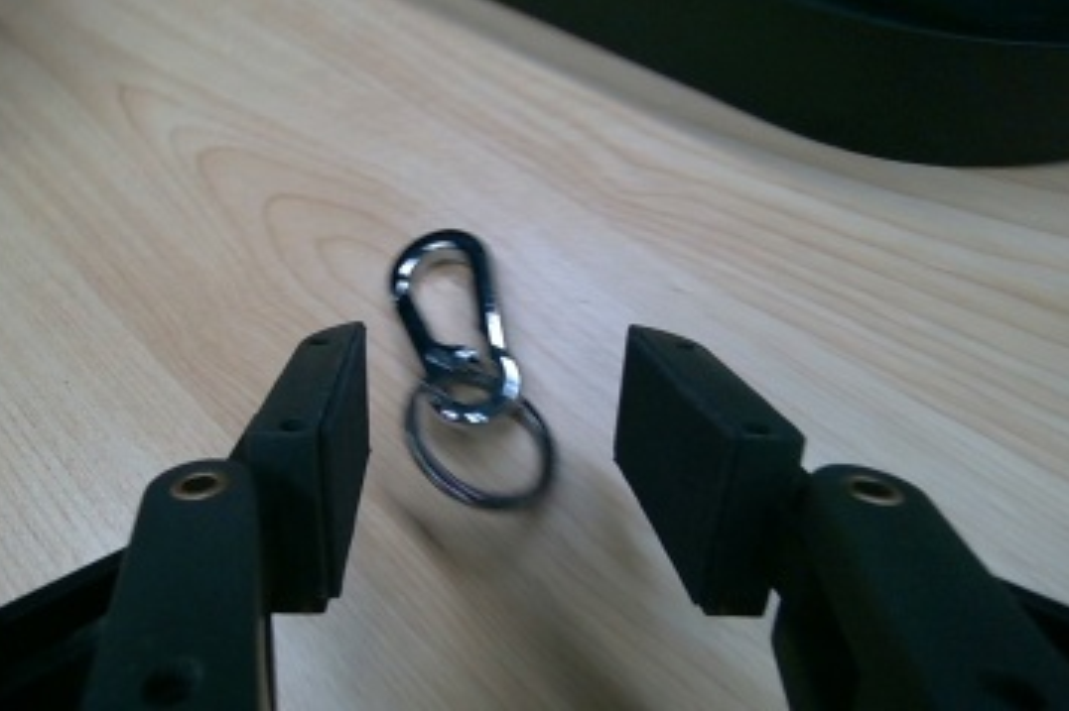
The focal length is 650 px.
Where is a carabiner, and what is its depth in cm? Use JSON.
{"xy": [454, 364], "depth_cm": 12.6}
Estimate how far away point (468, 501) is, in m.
0.12
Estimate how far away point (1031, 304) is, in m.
0.12
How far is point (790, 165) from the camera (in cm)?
14.7
